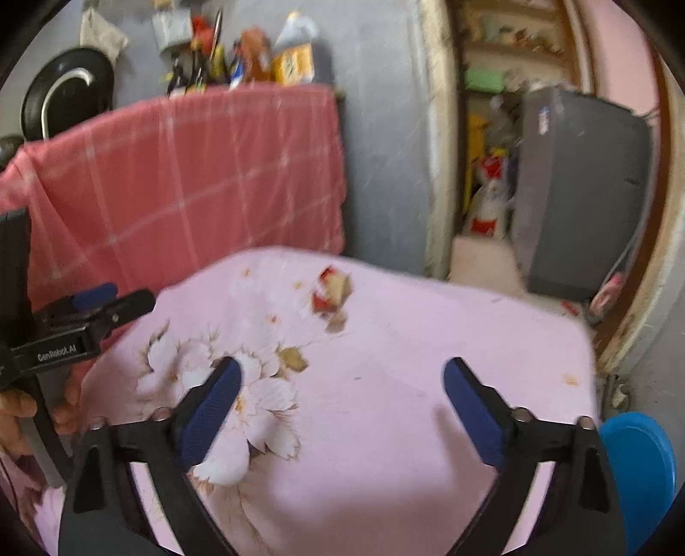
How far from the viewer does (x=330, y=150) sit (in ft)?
1.672

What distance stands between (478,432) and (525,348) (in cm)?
13.9

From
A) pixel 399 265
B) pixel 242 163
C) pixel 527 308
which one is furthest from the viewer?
pixel 399 265

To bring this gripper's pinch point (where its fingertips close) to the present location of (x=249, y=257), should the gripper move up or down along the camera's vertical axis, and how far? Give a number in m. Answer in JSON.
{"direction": "up", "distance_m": 0.072}

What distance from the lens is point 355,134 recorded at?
22.13 inches

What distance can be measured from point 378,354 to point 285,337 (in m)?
0.081

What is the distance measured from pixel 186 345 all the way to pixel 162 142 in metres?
0.231

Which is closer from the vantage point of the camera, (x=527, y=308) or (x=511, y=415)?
(x=511, y=415)

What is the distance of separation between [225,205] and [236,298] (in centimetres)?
16.8

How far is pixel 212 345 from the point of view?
0.204m

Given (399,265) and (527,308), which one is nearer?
(527,308)

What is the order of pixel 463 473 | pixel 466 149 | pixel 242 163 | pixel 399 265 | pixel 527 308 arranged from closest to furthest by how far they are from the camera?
pixel 463 473 → pixel 527 308 → pixel 242 163 → pixel 399 265 → pixel 466 149

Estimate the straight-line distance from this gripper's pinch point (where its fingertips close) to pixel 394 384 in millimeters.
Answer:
59

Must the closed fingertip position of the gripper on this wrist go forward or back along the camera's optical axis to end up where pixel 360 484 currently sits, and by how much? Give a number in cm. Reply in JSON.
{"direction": "back", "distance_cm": 2.0}

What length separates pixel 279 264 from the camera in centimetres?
29.9

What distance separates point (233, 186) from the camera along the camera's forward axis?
0.341 metres

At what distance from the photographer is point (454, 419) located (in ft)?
0.440

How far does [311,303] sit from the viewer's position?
0.815 ft

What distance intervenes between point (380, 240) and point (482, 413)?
66.5cm

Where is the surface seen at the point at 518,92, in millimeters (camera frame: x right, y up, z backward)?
(936, 1012, -852)

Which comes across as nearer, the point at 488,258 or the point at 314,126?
the point at 314,126

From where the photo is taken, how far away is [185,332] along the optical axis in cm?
21.1

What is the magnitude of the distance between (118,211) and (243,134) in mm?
208

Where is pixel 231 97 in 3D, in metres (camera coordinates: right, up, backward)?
(-0.151, 0.261, -0.275)

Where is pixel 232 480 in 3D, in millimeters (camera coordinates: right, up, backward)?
(-60, -109, -107)

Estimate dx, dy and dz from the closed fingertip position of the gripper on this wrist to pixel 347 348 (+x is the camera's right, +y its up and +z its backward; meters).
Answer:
(0.005, -0.013, -0.070)

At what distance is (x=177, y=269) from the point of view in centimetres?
30.9
